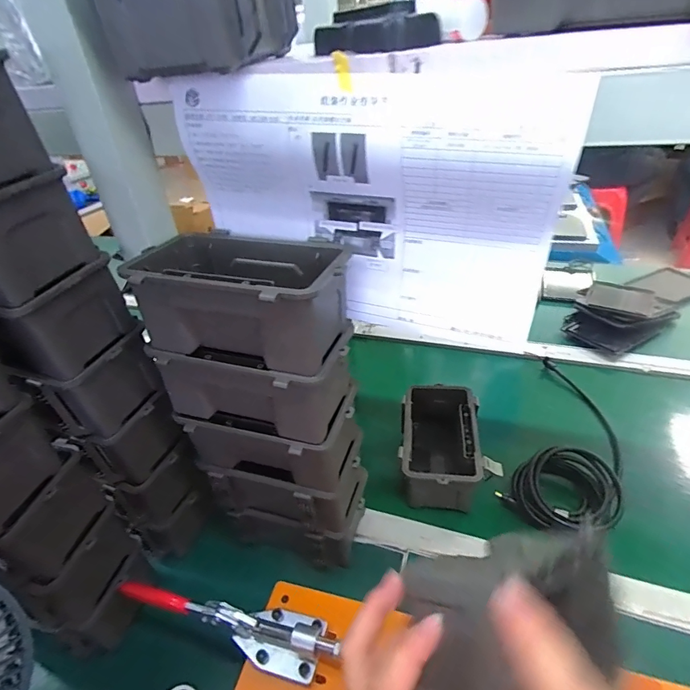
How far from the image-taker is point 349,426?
0.481 meters

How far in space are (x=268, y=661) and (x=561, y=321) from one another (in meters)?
0.798

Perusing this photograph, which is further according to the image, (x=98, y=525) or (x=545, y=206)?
(x=98, y=525)

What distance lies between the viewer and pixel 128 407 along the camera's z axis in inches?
17.05

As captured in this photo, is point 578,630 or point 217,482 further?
point 217,482

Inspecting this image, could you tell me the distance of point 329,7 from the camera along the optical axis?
2.107 ft

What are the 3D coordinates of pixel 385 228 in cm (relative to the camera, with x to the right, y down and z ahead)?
(3.4, -9.7, 36.1)

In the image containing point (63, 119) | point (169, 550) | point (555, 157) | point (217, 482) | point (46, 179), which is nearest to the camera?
point (555, 157)

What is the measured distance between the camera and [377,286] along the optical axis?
1.296ft

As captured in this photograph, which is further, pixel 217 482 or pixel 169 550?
pixel 169 550

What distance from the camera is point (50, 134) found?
35.8 cm

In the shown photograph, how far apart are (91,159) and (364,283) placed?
0.865ft

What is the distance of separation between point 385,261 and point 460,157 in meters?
0.111

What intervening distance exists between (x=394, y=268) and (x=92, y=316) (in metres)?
0.274

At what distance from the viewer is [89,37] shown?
0.316 m

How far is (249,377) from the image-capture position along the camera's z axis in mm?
376

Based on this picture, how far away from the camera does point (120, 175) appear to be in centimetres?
37.9

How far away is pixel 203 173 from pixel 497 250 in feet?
0.838

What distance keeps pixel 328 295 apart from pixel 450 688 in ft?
0.845

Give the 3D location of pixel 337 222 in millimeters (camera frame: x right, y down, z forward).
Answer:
(-6, -106, 377)

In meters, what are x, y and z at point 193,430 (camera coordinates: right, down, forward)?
(-0.147, 0.082, 0.418)

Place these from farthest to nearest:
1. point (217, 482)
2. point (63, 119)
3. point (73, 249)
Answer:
point (217, 482) → point (73, 249) → point (63, 119)

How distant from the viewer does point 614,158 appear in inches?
93.56
